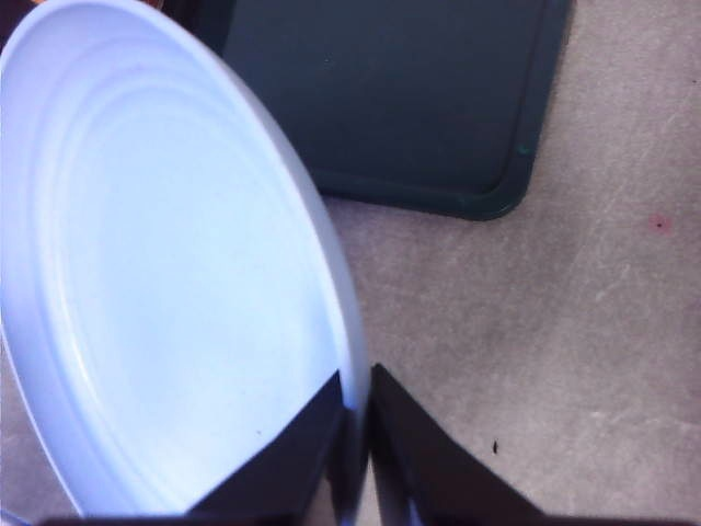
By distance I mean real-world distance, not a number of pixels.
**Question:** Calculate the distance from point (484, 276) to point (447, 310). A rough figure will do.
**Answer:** 3cm.

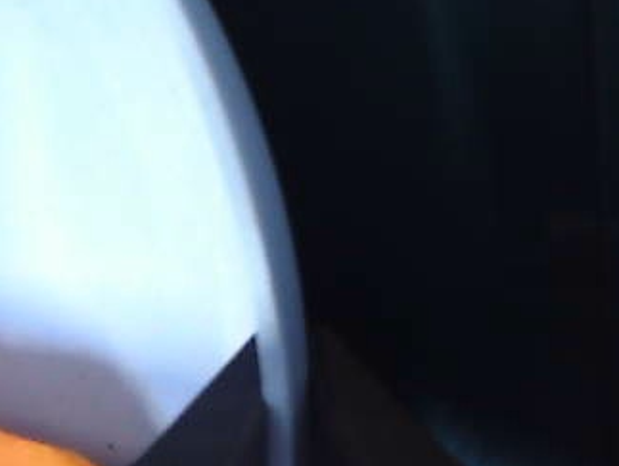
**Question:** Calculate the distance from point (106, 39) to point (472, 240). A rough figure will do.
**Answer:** 7cm.

